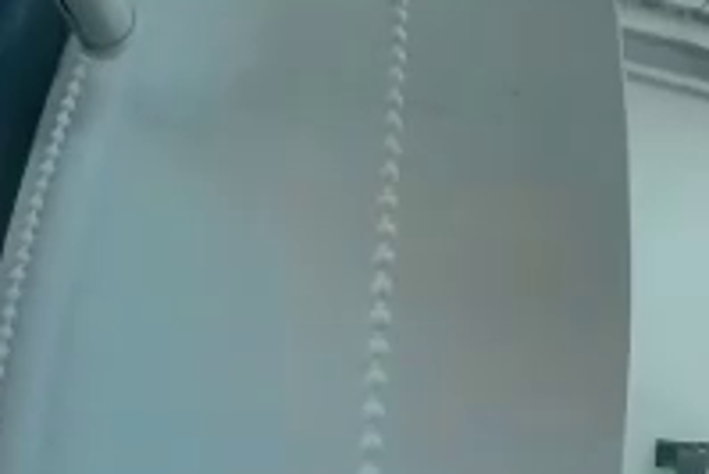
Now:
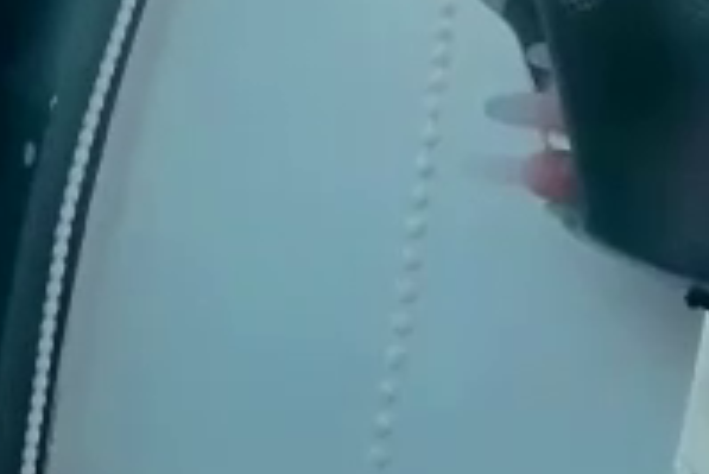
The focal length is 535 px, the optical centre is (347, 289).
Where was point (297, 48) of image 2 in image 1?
[153, 382]
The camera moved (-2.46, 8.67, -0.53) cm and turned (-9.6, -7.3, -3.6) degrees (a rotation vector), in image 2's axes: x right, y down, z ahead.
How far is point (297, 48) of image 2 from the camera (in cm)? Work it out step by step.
Match in image 1: (153, 382)
Lens distortion: too large to triangulate
Estimated depth ≈ 18.6 cm
